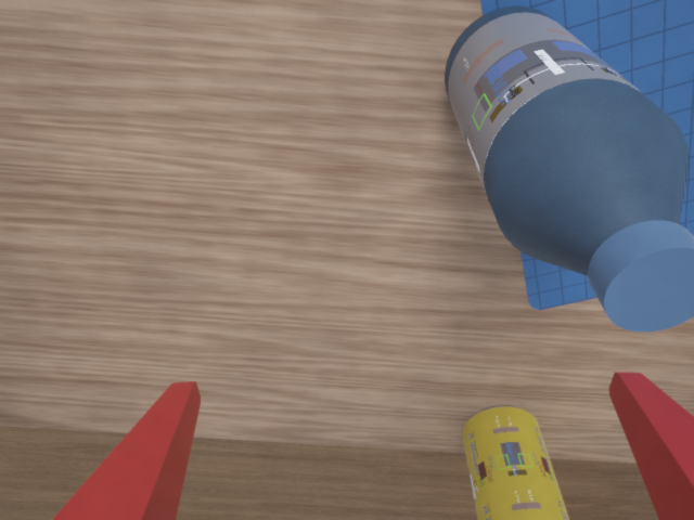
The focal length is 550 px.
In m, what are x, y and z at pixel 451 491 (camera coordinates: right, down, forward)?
(0.366, 0.809, 1.918)

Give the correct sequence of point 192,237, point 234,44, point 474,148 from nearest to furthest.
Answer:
point 474,148, point 234,44, point 192,237

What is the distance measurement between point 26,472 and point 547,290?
204.6cm

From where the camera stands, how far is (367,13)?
28.3 cm

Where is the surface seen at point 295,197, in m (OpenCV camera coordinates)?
(-0.033, -0.040, 0.349)

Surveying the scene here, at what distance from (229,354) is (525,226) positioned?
30.4 cm

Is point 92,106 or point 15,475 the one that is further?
point 15,475

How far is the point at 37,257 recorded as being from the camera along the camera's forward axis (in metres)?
0.38

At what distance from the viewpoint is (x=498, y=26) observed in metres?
0.26

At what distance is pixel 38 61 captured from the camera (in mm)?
299

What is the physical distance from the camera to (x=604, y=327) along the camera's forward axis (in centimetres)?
41.5

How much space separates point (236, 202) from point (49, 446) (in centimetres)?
180.1

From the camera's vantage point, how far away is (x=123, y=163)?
33.5 centimetres

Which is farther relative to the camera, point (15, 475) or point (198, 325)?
point (15, 475)

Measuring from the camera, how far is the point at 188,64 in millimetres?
299

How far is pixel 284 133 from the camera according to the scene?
0.32 meters

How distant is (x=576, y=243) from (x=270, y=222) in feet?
0.74
